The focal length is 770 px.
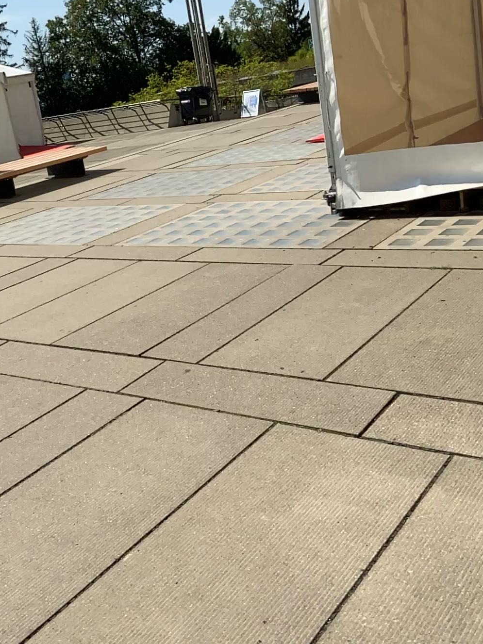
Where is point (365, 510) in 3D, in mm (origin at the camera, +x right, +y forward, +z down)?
(409, 2630, 623)

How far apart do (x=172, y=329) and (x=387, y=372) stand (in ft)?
4.85

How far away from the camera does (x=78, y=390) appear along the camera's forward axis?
3946 mm

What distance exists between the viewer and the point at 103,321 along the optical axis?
4.95m

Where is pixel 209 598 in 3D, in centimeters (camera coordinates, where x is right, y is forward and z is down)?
(-10, 231, 80)

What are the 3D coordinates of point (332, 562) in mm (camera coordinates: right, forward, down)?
(274, 2400, 721)

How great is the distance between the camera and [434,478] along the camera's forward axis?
276cm

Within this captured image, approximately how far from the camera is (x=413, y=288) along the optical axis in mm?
4638

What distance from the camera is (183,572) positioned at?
2.44 meters

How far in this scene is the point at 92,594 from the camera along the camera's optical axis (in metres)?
2.39

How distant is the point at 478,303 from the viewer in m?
4.27

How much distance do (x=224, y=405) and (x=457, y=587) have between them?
1527mm

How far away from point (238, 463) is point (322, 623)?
3.10 ft

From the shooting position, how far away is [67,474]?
3.13 metres

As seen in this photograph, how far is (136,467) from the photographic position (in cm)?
311
